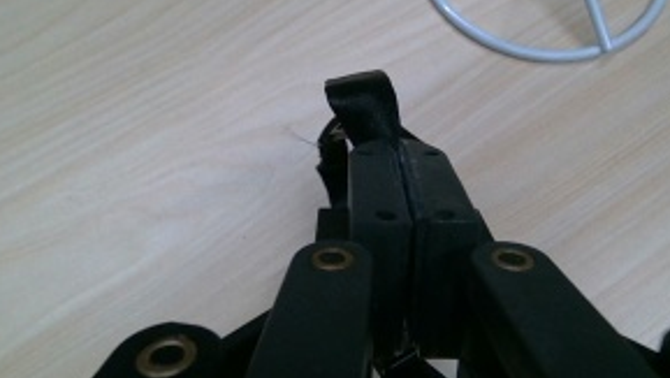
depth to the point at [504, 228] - 22.4 cm
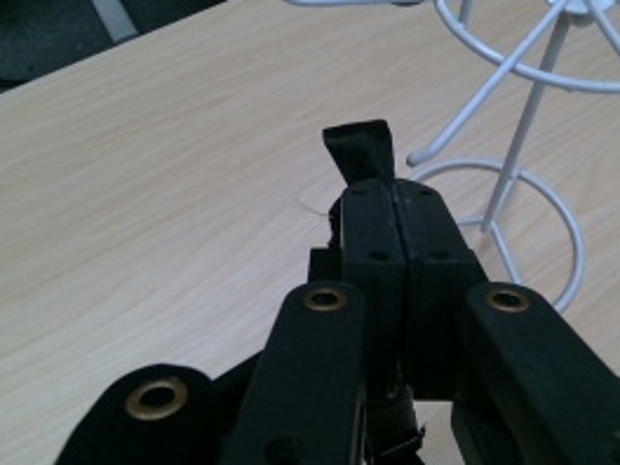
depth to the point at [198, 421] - 6.0 cm
